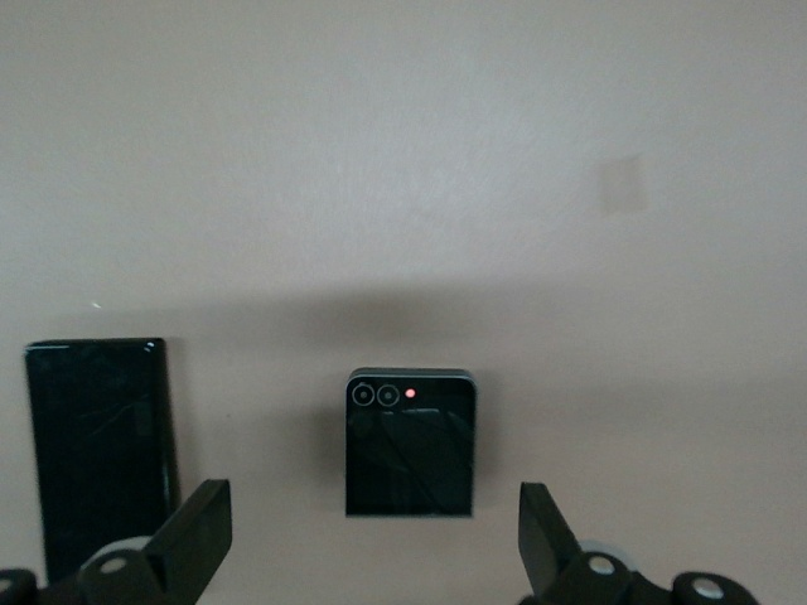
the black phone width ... 71 millimetres
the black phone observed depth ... 268 millimetres
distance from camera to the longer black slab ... 268 millimetres
